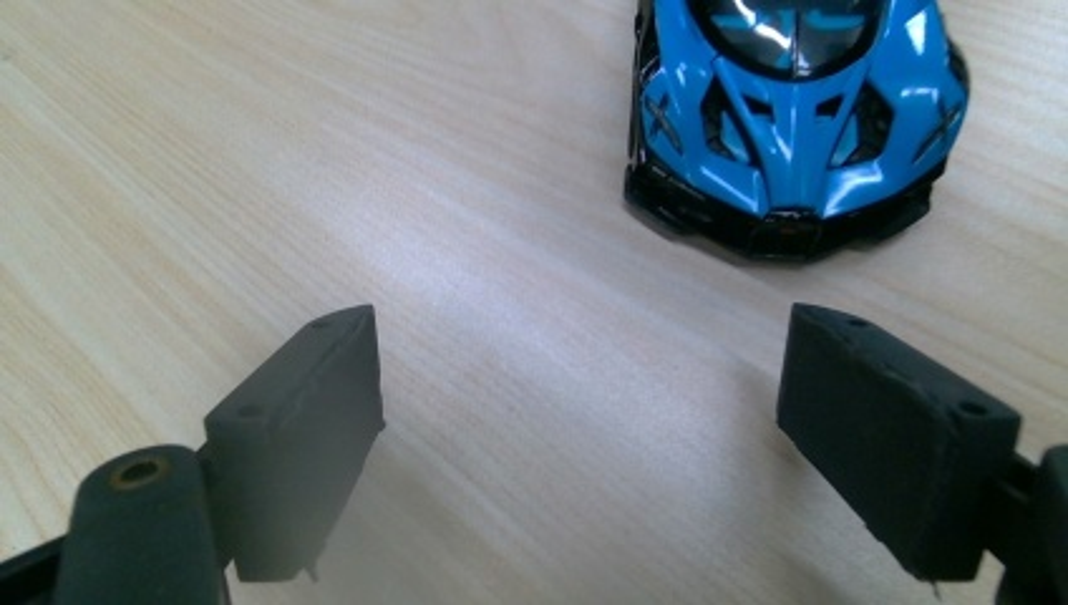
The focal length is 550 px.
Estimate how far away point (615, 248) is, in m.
0.13
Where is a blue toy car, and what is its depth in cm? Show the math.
Location: (799, 102)
Opposite edges: (630, 128), (958, 128)
Apparent span = 958 - 630 = 328 px
True span ≈ 6.6 cm
Distance from the camera = focal length * true span / apparent span = 550 * 6.6 / 328 = 11.1 cm
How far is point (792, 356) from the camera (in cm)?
8.7
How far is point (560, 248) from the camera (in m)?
0.13
